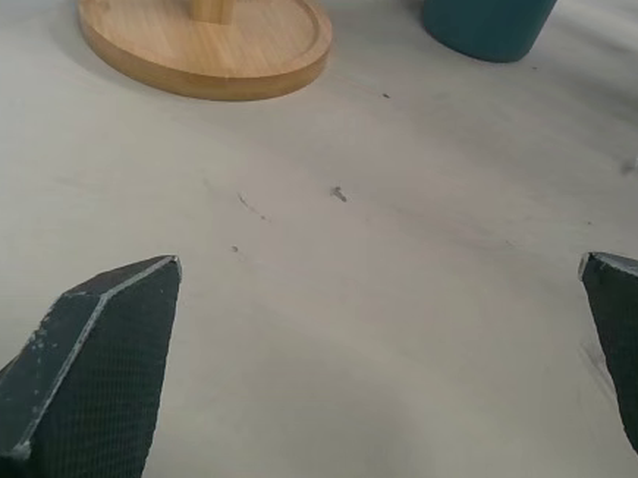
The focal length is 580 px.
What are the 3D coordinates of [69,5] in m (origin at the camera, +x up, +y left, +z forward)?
(0.108, 0.115, 0.267)

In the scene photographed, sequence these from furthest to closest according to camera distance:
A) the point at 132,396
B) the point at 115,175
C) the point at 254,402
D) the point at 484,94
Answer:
the point at 484,94 → the point at 115,175 → the point at 254,402 → the point at 132,396

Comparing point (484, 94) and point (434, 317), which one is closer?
point (434, 317)

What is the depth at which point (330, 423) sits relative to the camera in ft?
0.471

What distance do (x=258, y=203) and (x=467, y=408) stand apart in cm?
9.5

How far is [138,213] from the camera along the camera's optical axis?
0.182 meters

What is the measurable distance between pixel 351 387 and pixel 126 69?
16.1 centimetres

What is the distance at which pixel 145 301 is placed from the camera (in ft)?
0.279

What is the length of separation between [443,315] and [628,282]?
0.318 feet

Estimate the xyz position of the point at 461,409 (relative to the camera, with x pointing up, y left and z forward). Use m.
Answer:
(-0.046, -0.038, 0.155)

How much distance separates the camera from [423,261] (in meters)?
0.197

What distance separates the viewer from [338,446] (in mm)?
140

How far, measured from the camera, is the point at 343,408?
147 mm

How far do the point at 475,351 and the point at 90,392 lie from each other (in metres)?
0.130

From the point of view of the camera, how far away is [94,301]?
2.85 inches

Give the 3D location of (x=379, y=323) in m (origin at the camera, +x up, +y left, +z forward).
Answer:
(-0.025, -0.018, 0.171)

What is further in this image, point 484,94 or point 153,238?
point 484,94

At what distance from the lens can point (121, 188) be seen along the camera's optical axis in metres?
0.188

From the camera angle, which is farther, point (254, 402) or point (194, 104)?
point (194, 104)

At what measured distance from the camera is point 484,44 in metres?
0.325

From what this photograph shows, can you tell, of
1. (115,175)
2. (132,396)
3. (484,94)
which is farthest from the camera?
(484,94)

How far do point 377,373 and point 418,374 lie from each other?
0.48 inches

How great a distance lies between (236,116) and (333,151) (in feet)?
0.137
